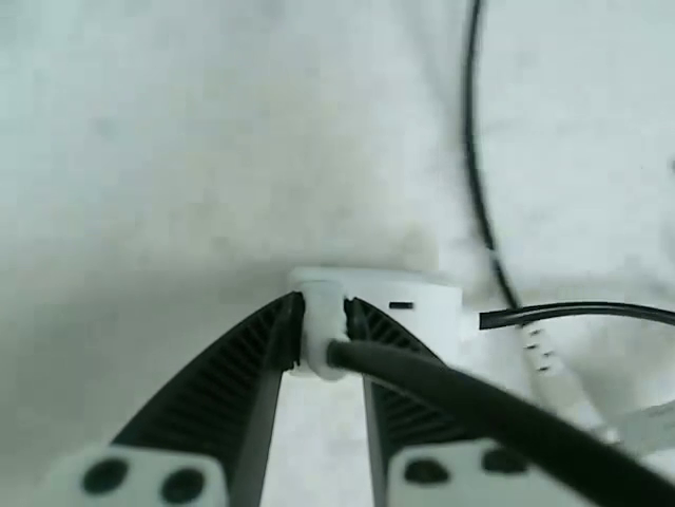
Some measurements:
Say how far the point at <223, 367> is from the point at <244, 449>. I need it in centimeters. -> Just about 2.4 cm.
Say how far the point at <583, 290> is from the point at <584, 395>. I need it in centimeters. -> Just about 3.3 cm.
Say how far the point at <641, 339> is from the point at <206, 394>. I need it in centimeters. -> Just about 13.9 cm.
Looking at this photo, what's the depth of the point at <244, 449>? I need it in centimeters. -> Around 8.4 cm.
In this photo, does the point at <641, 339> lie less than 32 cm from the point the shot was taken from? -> Yes
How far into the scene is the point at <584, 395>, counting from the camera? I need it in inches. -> I'd estimate 5.9 in.
